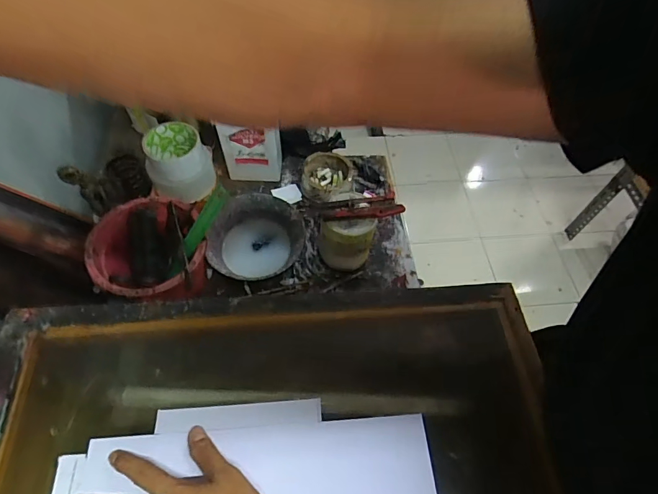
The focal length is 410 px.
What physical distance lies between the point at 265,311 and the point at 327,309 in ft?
0.242

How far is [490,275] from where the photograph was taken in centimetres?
175.8

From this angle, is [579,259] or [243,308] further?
[579,259]

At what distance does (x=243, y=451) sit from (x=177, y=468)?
62 millimetres

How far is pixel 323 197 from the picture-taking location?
0.726 m

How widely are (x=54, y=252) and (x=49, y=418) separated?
213 mm

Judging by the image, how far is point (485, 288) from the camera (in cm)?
51.5

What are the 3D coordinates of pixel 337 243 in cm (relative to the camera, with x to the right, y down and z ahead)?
(1.3, -0.5, 61.9)

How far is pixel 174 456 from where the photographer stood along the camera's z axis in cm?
39.4

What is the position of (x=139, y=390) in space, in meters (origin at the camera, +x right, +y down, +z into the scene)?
(-0.232, 0.175, 0.499)

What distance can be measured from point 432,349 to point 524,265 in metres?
1.384

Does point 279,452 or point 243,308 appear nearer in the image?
point 279,452

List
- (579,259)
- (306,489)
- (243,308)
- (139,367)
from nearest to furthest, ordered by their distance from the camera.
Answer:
(306,489), (243,308), (139,367), (579,259)

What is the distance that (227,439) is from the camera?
0.405m

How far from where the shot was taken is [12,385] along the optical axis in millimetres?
420

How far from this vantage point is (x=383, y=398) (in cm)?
51.5

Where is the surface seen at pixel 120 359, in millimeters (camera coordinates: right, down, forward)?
(-278, 150, 543)

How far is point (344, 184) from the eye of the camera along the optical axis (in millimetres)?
743

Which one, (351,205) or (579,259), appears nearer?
(351,205)

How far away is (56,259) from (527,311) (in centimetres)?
146.6

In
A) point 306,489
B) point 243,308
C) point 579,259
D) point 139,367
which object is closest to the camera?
point 306,489

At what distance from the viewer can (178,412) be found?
0.415 metres

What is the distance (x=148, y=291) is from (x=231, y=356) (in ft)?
0.499
